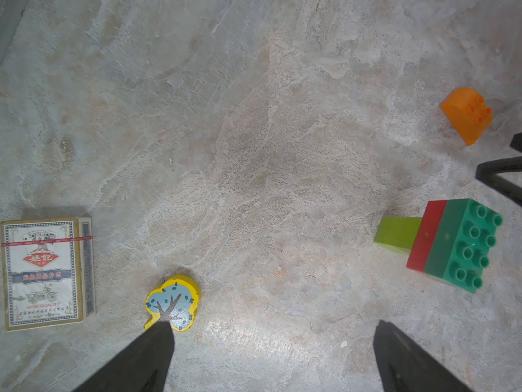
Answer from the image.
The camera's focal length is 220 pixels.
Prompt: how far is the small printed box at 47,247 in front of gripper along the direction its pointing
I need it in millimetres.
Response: 90

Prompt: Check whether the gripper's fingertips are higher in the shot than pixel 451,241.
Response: no

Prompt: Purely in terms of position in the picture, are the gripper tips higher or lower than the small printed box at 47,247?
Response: lower

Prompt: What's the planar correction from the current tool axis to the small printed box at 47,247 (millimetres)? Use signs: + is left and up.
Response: 194, -25

